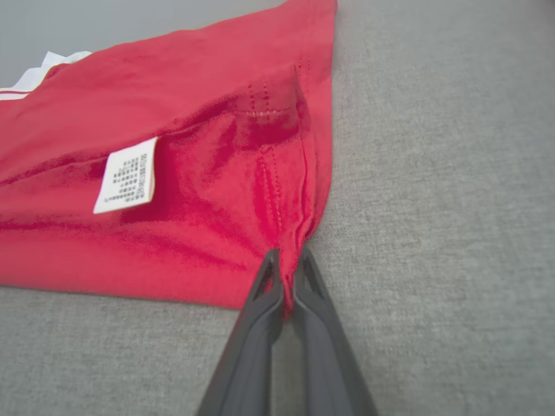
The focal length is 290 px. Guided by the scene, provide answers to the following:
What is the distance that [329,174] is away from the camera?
12.2 centimetres

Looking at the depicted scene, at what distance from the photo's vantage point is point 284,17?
203mm

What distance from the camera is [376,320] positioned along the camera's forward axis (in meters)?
0.087

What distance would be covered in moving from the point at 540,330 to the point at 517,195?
4.6cm

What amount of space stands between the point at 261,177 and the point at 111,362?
0.310ft

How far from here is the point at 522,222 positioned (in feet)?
0.295

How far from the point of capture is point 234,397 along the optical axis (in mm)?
52

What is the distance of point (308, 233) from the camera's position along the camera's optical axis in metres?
0.108

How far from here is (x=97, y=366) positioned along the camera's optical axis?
0.352 ft

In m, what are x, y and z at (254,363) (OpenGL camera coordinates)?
(-0.005, -0.034, -0.059)

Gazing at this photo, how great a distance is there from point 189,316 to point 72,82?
0.219 meters

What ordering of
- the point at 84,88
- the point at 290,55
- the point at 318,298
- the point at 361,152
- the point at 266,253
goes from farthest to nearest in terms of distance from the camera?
the point at 84,88 > the point at 290,55 > the point at 361,152 > the point at 266,253 > the point at 318,298

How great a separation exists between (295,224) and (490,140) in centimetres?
8.4

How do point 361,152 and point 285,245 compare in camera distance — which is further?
point 361,152

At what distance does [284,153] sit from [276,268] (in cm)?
5.7

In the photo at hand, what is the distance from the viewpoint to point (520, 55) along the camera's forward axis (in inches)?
5.31

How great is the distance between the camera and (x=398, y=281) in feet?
0.299

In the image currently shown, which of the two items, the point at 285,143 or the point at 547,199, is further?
the point at 285,143

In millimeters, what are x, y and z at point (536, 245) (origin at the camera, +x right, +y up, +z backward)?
(81, -12, -85)

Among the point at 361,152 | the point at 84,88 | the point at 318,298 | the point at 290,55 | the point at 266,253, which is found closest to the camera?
the point at 318,298

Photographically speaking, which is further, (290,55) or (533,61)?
(290,55)

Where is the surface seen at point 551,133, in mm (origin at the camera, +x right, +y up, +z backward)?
(104, 28, -105)

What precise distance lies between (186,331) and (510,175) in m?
0.132
